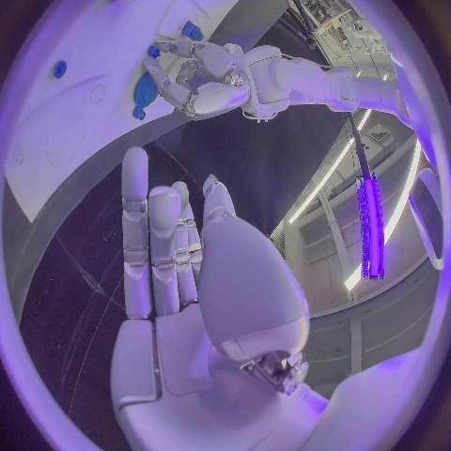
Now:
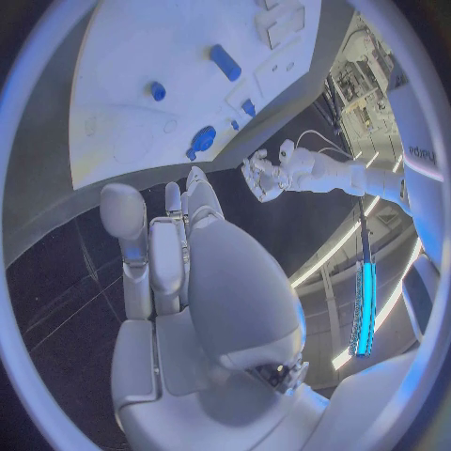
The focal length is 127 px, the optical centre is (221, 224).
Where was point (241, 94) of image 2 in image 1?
[176, 17]
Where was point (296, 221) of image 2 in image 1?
[284, 150]
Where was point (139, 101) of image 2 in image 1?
moved
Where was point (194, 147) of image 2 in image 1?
[140, 103]
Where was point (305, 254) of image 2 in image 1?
[300, 182]
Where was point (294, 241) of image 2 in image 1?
[286, 171]
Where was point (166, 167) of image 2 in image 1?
[117, 141]
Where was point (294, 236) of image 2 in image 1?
[285, 166]
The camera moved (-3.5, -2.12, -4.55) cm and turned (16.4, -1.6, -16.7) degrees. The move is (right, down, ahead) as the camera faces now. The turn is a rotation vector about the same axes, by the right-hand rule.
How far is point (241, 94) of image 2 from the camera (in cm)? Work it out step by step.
In image 1: (176, 17)
Lens distortion: too large to triangulate
Depth ≈ 19.7 cm
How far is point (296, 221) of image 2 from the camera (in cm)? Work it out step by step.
In image 1: (284, 150)
Lens distortion: too large to triangulate
Depth ≈ 94.9 cm
